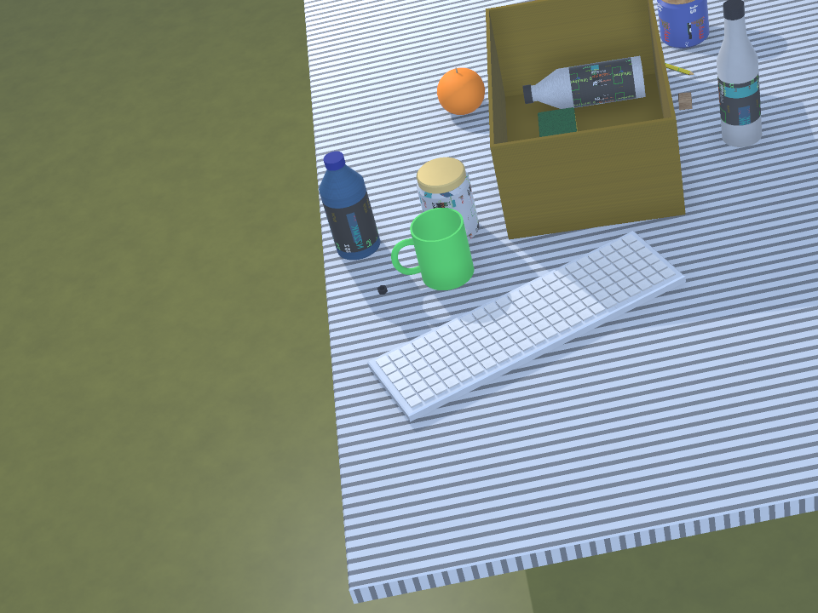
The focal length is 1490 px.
From where the picture was taken, the spot at pixel column 37, row 492 is about 3.02 m away.
From where the picture was taken, the bottle at column 348, row 209 is about 2.17 m away.
From where the picture was taken, the cube at column 685, row 100 is about 2.34 m away.
From where the picture was taken, the mug at column 438, row 249 is about 2.09 m away.
From where the picture was taken, the spot at pixel column 814, row 597 is about 2.46 m away.
